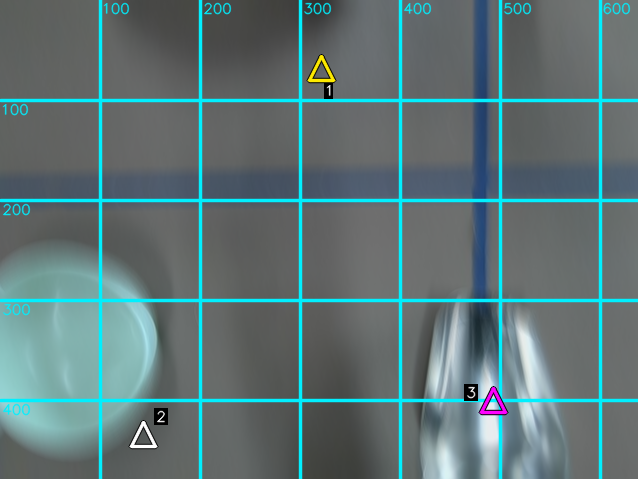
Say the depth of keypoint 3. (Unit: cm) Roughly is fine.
33
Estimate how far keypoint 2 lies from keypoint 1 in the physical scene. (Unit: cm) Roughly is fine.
33
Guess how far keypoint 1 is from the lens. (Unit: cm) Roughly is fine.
36
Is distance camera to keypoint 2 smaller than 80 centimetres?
yes
